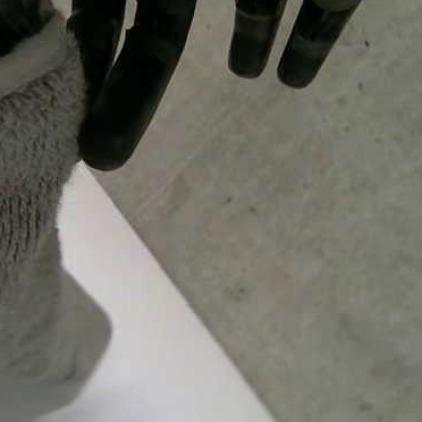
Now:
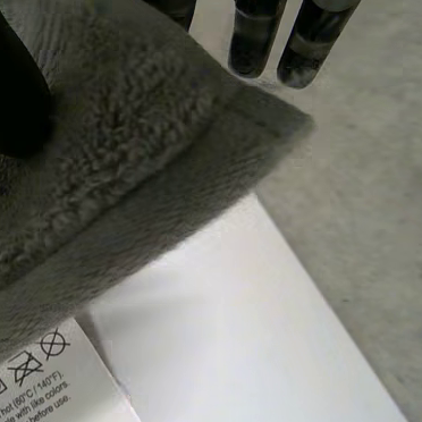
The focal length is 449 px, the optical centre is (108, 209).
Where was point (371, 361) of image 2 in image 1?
out of view
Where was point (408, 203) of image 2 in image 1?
[339, 344]
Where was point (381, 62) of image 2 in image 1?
[301, 225]
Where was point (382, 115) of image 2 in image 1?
[308, 268]
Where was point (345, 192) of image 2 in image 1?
[287, 333]
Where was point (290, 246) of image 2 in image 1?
[247, 382]
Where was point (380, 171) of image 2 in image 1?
[313, 316]
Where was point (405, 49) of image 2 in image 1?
[318, 215]
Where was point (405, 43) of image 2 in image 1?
[317, 210]
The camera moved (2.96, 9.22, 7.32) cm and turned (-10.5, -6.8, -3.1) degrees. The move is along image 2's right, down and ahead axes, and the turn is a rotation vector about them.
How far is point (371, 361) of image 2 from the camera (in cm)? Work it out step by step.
Match in image 1: out of view, so can't triangulate
Depth by eye ≈ 49.6 cm
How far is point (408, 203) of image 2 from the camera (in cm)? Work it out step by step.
Match in image 1: (339, 344)
Lens distortion: too large to triangulate
Depth by eye ≈ 47.4 cm
